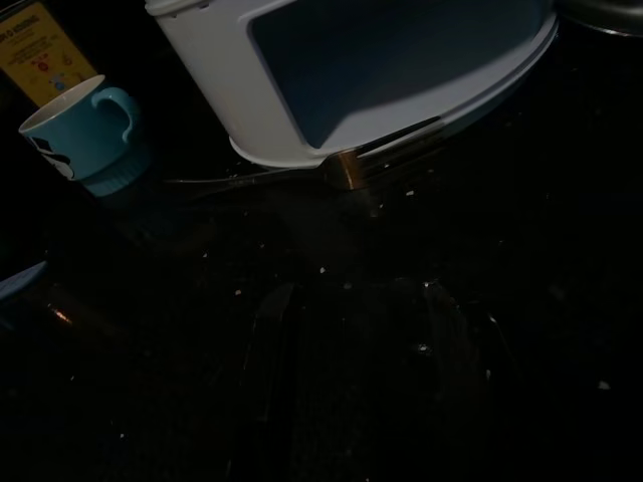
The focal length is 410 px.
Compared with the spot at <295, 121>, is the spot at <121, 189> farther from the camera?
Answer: Yes
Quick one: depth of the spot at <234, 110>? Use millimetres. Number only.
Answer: 241
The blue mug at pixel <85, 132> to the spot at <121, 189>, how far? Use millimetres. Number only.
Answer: 55
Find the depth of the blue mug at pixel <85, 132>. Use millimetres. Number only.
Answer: 327
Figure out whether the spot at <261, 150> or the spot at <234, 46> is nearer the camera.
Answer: spot at <234, 46>
